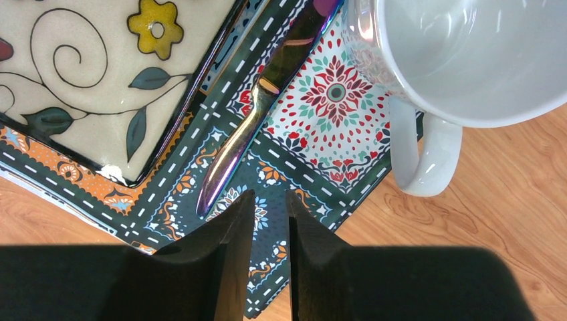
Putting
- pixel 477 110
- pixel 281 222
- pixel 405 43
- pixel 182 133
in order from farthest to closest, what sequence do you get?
pixel 281 222 > pixel 182 133 > pixel 405 43 > pixel 477 110

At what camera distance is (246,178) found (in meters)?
0.211

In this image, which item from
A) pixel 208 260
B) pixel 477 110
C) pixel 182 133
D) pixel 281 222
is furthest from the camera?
pixel 281 222

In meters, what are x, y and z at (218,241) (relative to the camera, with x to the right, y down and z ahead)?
(-0.018, 0.023, 0.081)

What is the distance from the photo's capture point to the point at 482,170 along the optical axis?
206 mm

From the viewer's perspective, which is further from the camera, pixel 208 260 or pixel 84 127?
pixel 84 127

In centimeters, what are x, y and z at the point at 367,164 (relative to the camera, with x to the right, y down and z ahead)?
(6.0, 0.4, 20.0)

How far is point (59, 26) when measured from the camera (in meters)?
0.170

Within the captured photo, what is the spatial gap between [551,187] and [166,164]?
281 millimetres

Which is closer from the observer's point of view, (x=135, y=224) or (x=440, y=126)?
(x=440, y=126)

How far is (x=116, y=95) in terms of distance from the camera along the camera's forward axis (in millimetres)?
182

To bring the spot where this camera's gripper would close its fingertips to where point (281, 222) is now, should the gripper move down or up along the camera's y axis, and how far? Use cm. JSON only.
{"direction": "down", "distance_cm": 2.9}

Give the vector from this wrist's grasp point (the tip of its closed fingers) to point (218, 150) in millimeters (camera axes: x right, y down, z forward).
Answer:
(-39, -25, 55)

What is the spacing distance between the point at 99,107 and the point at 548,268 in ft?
1.185

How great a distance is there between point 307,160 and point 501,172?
0.141 m

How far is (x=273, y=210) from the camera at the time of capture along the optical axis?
0.218m

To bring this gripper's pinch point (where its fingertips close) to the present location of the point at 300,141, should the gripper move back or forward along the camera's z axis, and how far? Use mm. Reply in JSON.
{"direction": "forward", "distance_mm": 51}

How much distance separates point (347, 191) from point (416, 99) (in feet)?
0.376

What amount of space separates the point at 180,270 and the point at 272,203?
0.569ft

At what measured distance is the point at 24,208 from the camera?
0.748 ft

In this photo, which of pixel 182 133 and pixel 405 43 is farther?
pixel 182 133

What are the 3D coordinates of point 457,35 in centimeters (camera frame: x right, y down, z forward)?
(10.5, -7.3, 17.0)

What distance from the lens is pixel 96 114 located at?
18.6 cm

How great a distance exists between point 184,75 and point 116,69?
4.6 centimetres

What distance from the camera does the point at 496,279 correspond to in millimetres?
31

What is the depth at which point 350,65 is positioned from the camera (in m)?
0.182

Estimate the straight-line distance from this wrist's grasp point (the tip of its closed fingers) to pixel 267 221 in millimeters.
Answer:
78
